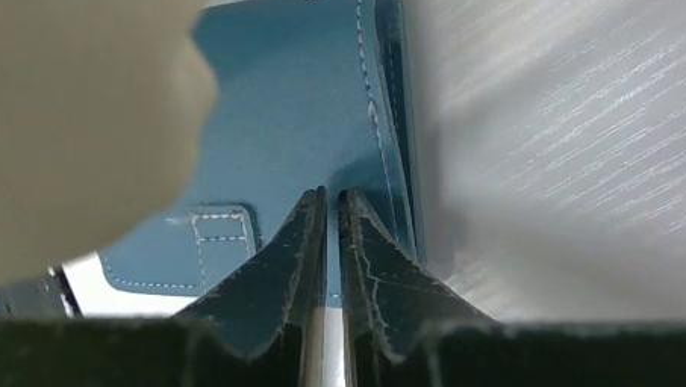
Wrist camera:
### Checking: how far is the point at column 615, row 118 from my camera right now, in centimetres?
13

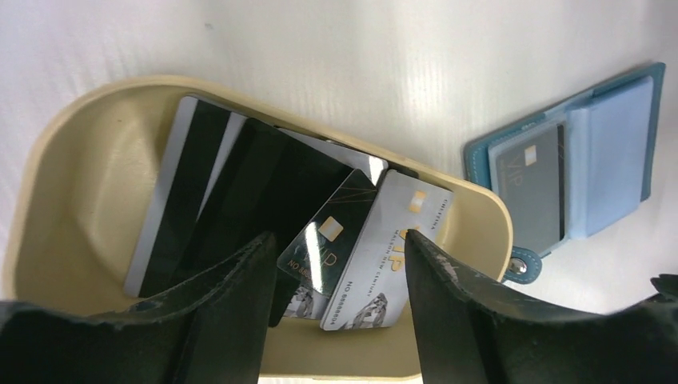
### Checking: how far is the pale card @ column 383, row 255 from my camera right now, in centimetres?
18

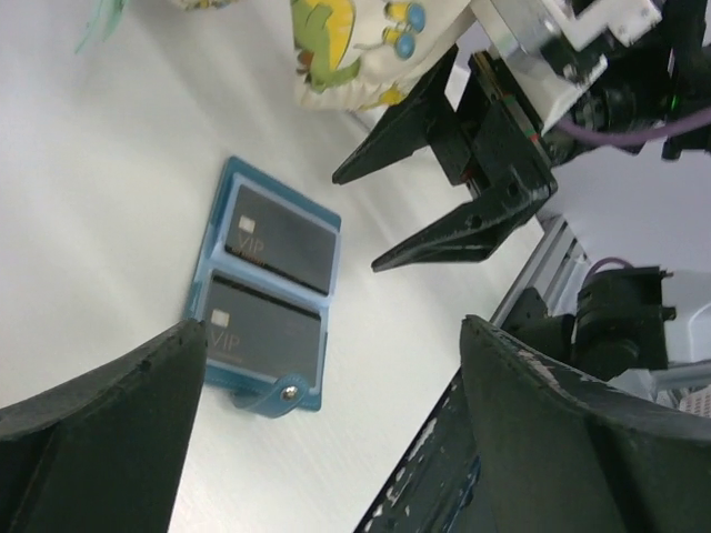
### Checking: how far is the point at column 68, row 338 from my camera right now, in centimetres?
23

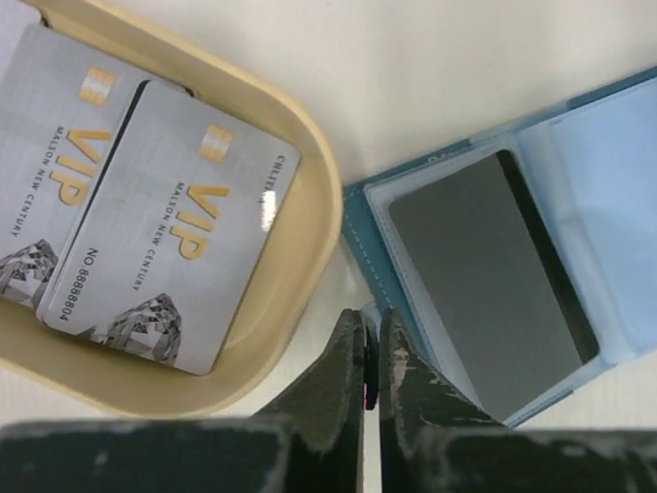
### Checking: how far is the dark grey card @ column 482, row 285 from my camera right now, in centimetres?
18

